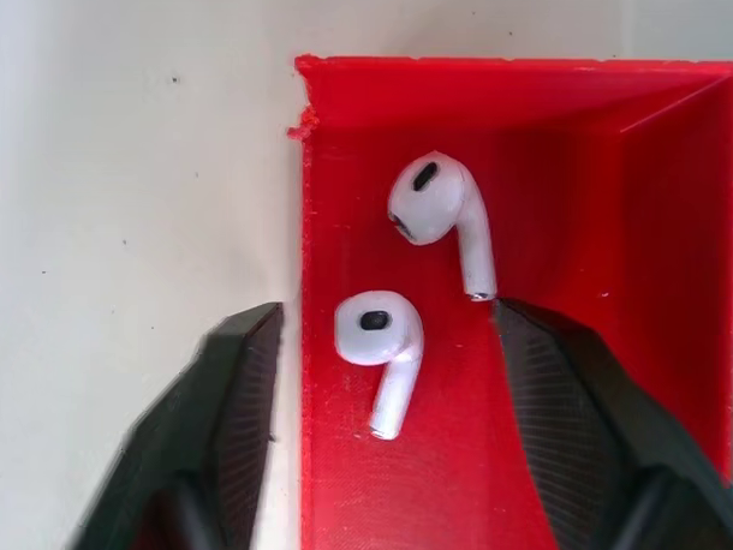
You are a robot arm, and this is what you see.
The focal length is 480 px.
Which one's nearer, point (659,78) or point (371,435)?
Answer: Point (659,78)
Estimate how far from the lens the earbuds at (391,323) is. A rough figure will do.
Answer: 10 cm
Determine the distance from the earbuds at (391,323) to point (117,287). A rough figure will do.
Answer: 7 cm
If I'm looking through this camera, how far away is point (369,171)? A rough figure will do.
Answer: 11 cm
